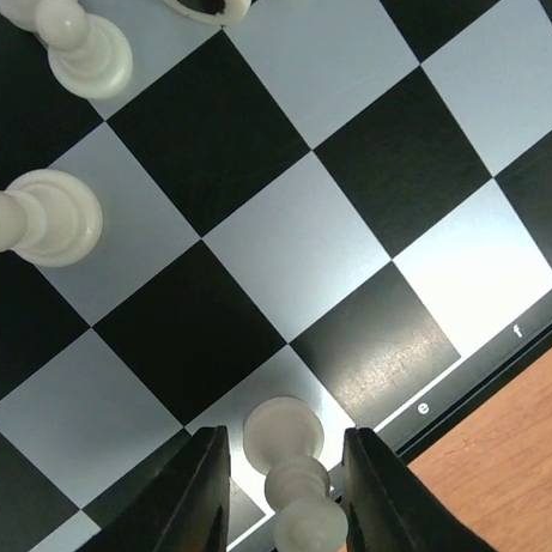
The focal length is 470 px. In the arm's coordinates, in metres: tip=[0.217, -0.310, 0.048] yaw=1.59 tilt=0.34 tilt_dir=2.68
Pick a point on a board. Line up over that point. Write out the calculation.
Board: at (364, 195)
Going straight down, the gripper lands at: (287, 455)
Gap right in the picture ≈ 0.021 m
Gap up in the picture ≈ 0.054 m
Picture right, in the arm's axes = (cos(yaw), sin(yaw)) = (cos(1.59), sin(1.59)) = (-0.019, 1.000)
Picture up, in the arm's axes = (-sin(yaw), cos(yaw)) = (-1.000, -0.019)
Move = gap right · picture right + gap up · picture up = 0.021 · (-0.019, 1.000) + 0.054 · (-1.000, -0.019) = (-0.054, 0.020) m
Target = tip + move = (0.217, -0.310) + (-0.054, 0.020) = (0.163, -0.290) m
Length of the move = √((-0.054)² + 0.020²) = 0.058 m
Lined up before moving (within 0.02 m)? 0.058 ≥ 0.02, so no
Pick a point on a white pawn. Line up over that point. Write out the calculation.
White pawn: at (281, 431)
Going straight down, the gripper lands at: (287, 455)
Gap right in the picture ≈ 0.000 m
Gap up in the picture ≈ 0.002 m
Picture right, in the arm's axes = (cos(yaw), sin(yaw)) = (cos(1.59), sin(1.59)) = (-0.019, 1.000)
Picture up, in the arm's axes = (-sin(yaw), cos(yaw)) = (-1.000, -0.019)
Move = gap right · picture right + gap up · picture up = 0.000 · (-0.019, 1.000) + 0.002 · (-1.000, -0.019) = (-0.002, 0.000) m
Target = tip + move = (0.217, -0.310) + (-0.002, 0.000) = (0.215, -0.310) m
Length of the move = √((-0.002)² + 0.000²) = 0.002 m
Lined up before moving (within 0.02 m)? 0.002 < 0.02, so yes
